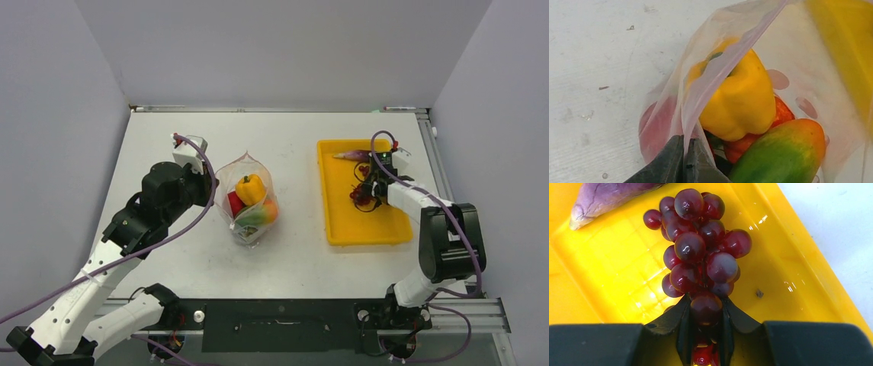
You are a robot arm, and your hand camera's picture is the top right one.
**What's the depth to the yellow bell pepper located at column 741, row 95? Roughly is fine. Use a full sentence.**
The z-distance from the camera to the yellow bell pepper located at column 741, row 95 is 25cm.

**Please tell me the depth of pixel column 837, row 112 as seen from the camera. Roughly is fine. Use a full sentence.**
Pixel column 837, row 112 sits 48cm from the camera.

**Can you tell how far pixel column 860, row 37 is from the camera? Roughly is fine. Use a full sentence.**
The z-distance from the camera to pixel column 860, row 37 is 53cm.

**Does pixel column 838, row 154 fall at a range of less than 90cm from the camera? Yes or no?**
Yes

